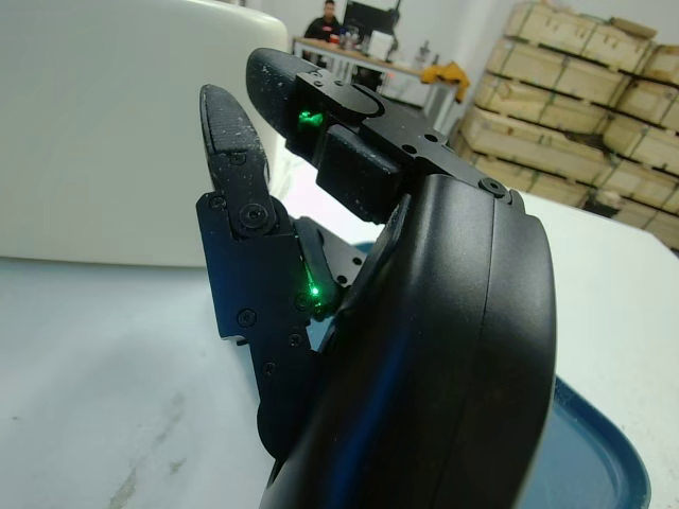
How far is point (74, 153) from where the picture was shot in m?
0.177

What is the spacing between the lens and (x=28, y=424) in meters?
0.148

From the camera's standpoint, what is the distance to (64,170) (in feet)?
0.595

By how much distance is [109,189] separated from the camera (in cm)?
19.2

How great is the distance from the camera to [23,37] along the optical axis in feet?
0.464

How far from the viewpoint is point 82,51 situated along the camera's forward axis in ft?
0.492

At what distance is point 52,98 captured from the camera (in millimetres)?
159

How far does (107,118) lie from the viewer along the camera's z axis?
169 mm

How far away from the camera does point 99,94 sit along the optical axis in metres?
0.162
